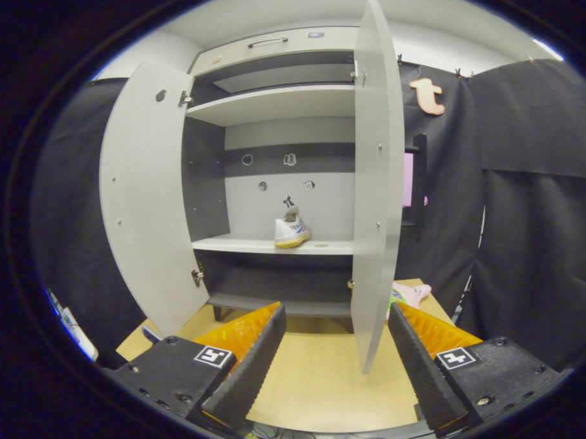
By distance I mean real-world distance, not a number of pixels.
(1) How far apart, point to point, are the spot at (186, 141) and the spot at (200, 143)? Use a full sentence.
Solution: The distance separating the spot at (186, 141) and the spot at (200, 143) is roughly 0.075 m.
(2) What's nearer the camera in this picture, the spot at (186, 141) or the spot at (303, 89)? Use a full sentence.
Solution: When the spot at (186, 141) and the spot at (303, 89) are compared by distance to the camera, the closer is the spot at (303, 89).
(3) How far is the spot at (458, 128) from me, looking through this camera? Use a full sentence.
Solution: The distance from the camera to the spot at (458, 128) comes out to 0.703 m.
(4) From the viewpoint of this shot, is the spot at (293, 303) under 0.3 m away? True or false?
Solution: false
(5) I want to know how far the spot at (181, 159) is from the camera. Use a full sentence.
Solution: Looking through the camera, the spot at (181, 159) is about 0.506 m away.
